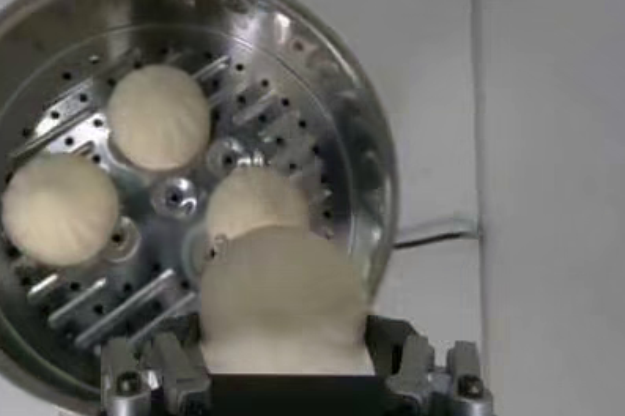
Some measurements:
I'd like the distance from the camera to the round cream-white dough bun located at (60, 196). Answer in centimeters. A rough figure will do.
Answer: 33
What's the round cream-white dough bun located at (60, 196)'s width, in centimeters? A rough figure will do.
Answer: 7
